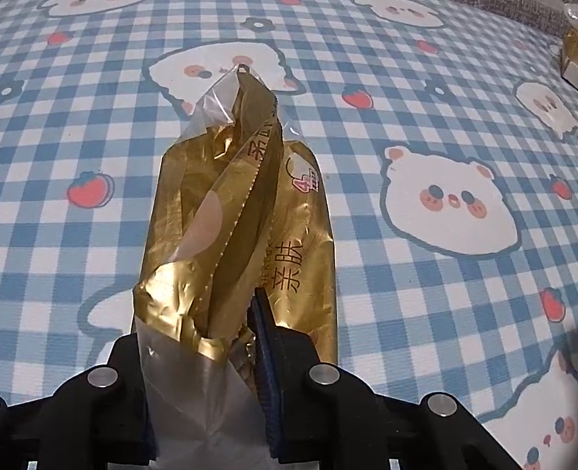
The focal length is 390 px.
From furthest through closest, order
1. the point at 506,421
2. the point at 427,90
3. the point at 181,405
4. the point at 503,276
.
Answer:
1. the point at 427,90
2. the point at 503,276
3. the point at 506,421
4. the point at 181,405

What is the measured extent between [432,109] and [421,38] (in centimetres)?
12.7

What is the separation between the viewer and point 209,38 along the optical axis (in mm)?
278

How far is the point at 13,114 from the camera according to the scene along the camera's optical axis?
0.204 metres

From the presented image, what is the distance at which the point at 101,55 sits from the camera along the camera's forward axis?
249mm

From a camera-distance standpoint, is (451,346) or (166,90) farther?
(166,90)

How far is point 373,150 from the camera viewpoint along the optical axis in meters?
0.237

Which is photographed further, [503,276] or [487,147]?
[487,147]

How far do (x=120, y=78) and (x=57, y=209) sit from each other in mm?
115

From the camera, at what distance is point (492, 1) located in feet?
2.646

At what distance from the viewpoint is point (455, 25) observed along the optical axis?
390 millimetres

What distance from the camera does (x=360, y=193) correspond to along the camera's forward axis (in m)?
0.216

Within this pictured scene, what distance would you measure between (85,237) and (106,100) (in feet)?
0.347

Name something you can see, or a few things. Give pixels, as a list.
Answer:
- gold wrapper (246, 240)

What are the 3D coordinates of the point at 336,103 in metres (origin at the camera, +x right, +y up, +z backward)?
(0.035, 0.089, -0.256)

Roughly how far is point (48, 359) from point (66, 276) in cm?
4.1

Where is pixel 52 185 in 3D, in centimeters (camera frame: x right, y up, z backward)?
(-12.7, 2.6, -18.1)

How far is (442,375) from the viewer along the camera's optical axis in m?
0.167
